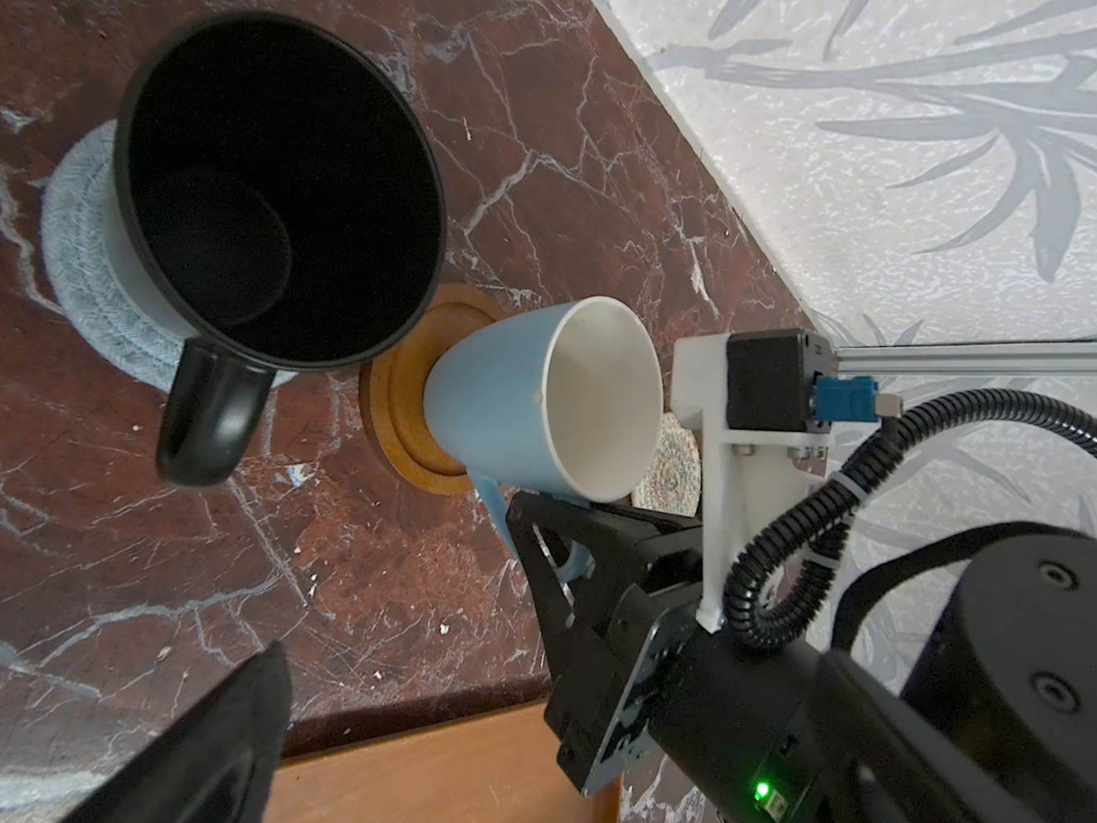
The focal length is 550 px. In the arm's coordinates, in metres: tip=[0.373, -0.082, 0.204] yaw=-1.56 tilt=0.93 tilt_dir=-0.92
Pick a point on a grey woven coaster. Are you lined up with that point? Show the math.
Grey woven coaster: pixel (79, 238)
Where the gripper would land if lowered straight down: (193, 516)
Gap right in the image ≈ -0.039 m
Gap up in the image ≈ 0.098 m
Image right, in the arm's axes = (cos(yaw), sin(yaw)) = (cos(-1.56), sin(-1.56)) = (0.011, -1.000)
Image up, in the arm's axes = (-sin(yaw), cos(yaw)) = (1.000, 0.011)
Move = gap right · image right + gap up · image up = -0.039 · (0.011, -1.000) + 0.098 · (1.000, 0.011) = (0.098, 0.040) m
New position = tip + move = (0.373, -0.082) + (0.098, 0.040) = (0.471, -0.042) m
Distance to move = √(0.098² + 0.040²) = 0.106 m
Lined up (within 0.02 m)? 0.106 ≥ 0.02, so no
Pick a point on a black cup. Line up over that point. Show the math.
Black cup: pixel (275, 205)
Where the gripper would land if lowered straight down: (193, 516)
Gap right in the image ≈ 0.023 m
Gap up in the image ≈ 0.121 m
Image right, in the arm's axes = (cos(yaw), sin(yaw)) = (cos(-1.56), sin(-1.56)) = (0.011, -1.000)
Image up, in the arm's axes = (-sin(yaw), cos(yaw)) = (1.000, 0.011)
Move = gap right · image right + gap up · image up = 0.023 · (0.011, -1.000) + 0.121 · (1.000, 0.011) = (0.121, -0.022) m
New position = tip + move = (0.373, -0.082) + (0.121, -0.022) = (0.494, -0.104) m
Distance to move = √(0.121² + (-0.022)²) = 0.123 m
Lined up before moving (within 0.02 m)? 0.123 ≥ 0.02, so no
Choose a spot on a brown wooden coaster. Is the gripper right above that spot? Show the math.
Brown wooden coaster: pixel (397, 407)
Where the gripper would land if lowered straight down: (193, 516)
Gap right in the image ≈ 0.086 m
Gap up in the image ≈ 0.040 m
Image right, in the arm's axes = (cos(yaw), sin(yaw)) = (cos(-1.56), sin(-1.56)) = (0.011, -1.000)
Image up, in the arm's axes = (-sin(yaw), cos(yaw)) = (1.000, 0.011)
Move = gap right · image right + gap up · image up = 0.086 · (0.011, -1.000) + 0.040 · (1.000, 0.011) = (0.041, -0.086) m
New position = tip + move = (0.373, -0.082) + (0.041, -0.086) = (0.414, -0.168) m
Distance to move = √(0.041² + (-0.086)²) = 0.095 m
Lined up (within 0.02 m)? 0.095 ≥ 0.02, so no
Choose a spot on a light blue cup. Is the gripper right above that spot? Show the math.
Light blue cup: pixel (495, 407)
Where the gripper would land if lowered straight down: (193, 516)
Gap right in the image ≈ 0.090 m
Gap up in the image ≈ 0.041 m
Image right, in the arm's axes = (cos(yaw), sin(yaw)) = (cos(-1.56), sin(-1.56)) = (0.011, -1.000)
Image up, in the arm's axes = (-sin(yaw), cos(yaw)) = (1.000, 0.011)
Move = gap right · image right + gap up · image up = 0.090 · (0.011, -1.000) + 0.041 · (1.000, 0.011) = (0.042, -0.090) m
New position = tip + move = (0.373, -0.082) + (0.042, -0.090) = (0.415, -0.172) m
Distance to move = √(0.042² + (-0.090)²) = 0.099 m
Lined up (within 0.02 m)? 0.099 ≥ 0.02, so no
